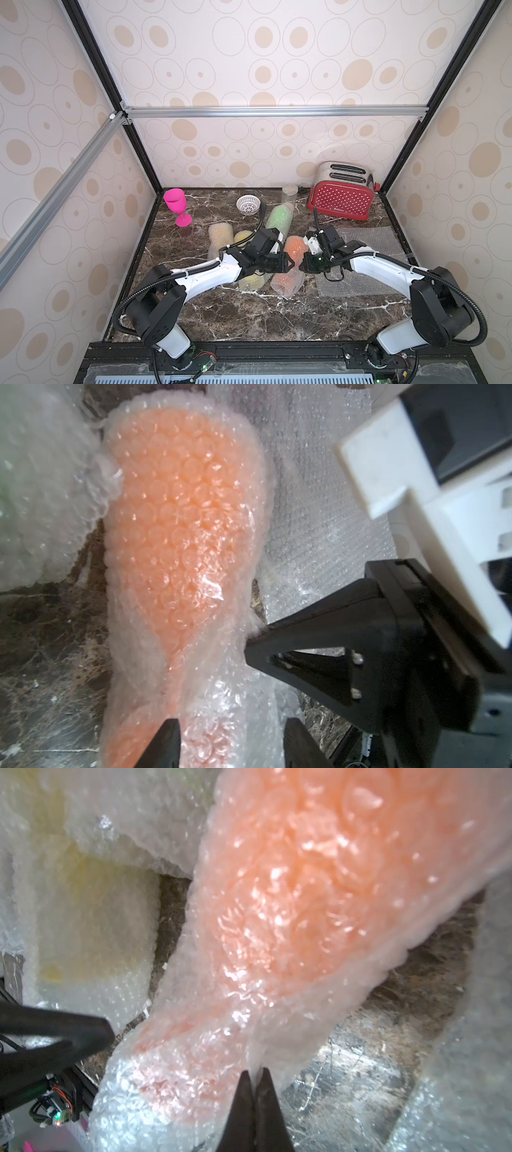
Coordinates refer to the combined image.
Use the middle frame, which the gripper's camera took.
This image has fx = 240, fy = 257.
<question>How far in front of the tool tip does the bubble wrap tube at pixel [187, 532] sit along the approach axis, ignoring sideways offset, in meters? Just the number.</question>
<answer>0.047</answer>
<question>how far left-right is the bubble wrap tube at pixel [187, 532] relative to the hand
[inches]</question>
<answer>left by 0.8</answer>
